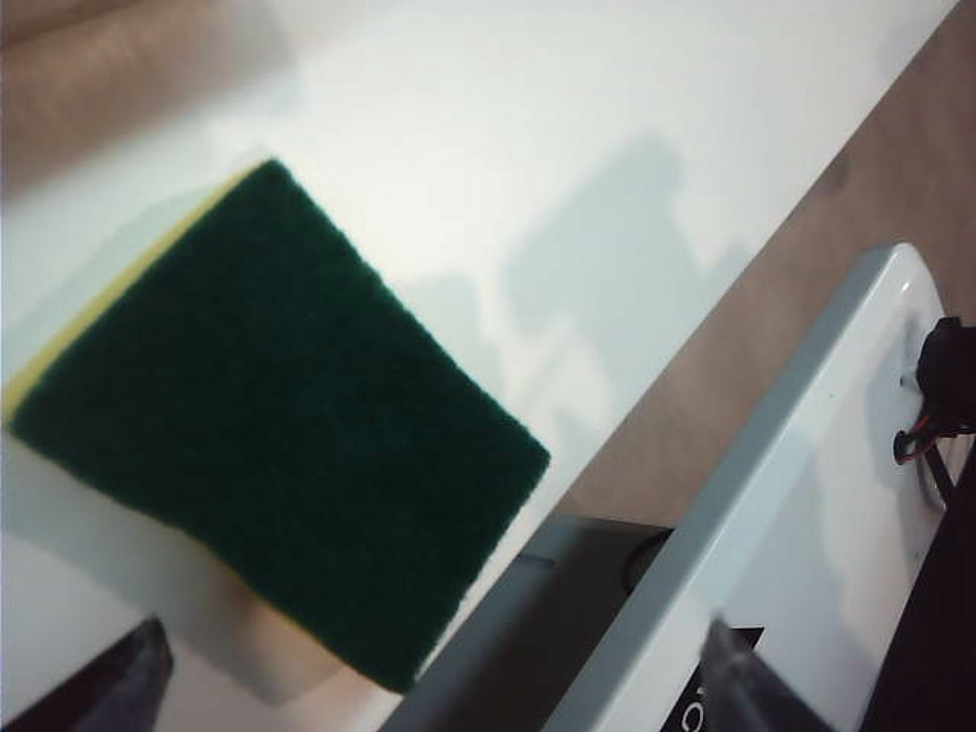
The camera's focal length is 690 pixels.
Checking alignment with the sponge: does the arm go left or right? Left
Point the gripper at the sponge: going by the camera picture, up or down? Up
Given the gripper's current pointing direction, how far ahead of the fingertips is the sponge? 0.050 meters
